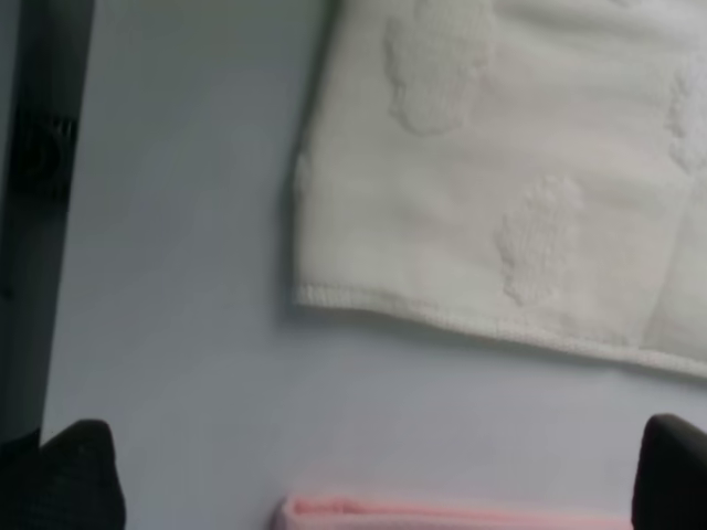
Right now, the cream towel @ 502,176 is 4.1 inches from the gripper tips.
